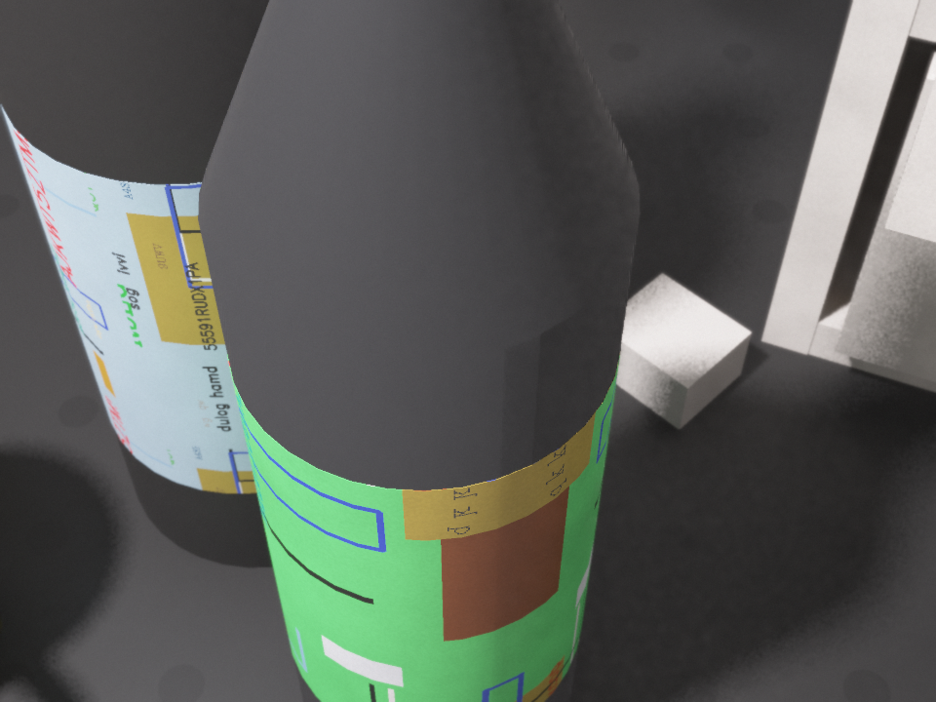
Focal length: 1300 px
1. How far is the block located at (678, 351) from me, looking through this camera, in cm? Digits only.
41.6
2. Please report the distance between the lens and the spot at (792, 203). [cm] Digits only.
49.1
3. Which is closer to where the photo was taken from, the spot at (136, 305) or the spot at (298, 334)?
spot at (298, 334)
